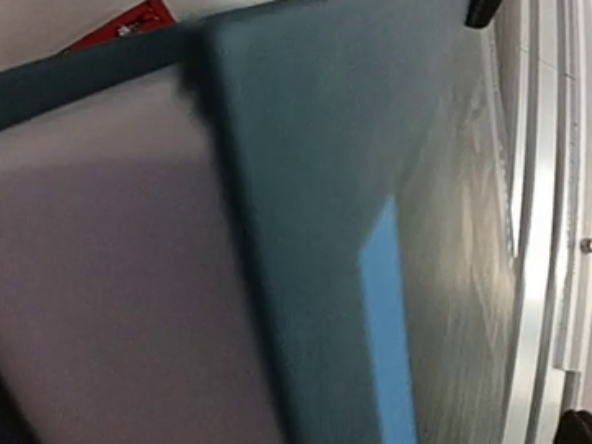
Q: Please compute the straight-line distance between the spot at pixel (581, 228) and the spot at pixel (576, 267). Give it in centimeters. Round it. Leave out the unit.
A: 3
Q: Is the spot at pixel (581, 228) nearer to the point the photo was taken from than the spot at pixel (35, 53)? Return a boolean.
A: false
Q: Could you tell me how far apart the spot at pixel (35, 53) and the spot at pixel (535, 82) really are, in centimeters? Round it. Leave out the unit.
A: 30
Q: Depth-wise, the spot at pixel (514, 222) or the spot at pixel (33, 10): which comes first?
A: spot at pixel (33, 10)
Q: The spot at pixel (579, 335) — depth, in centimeters? Round it. Leave out the unit.
A: 33
Q: From the camera's point of view, is the spot at pixel (576, 267) more than 13 centimeters away? Return a boolean.
A: true
Q: How far off is the spot at pixel (535, 82) from whoever took this picture, in centimeters? Round it. Leave out the unit.
A: 34
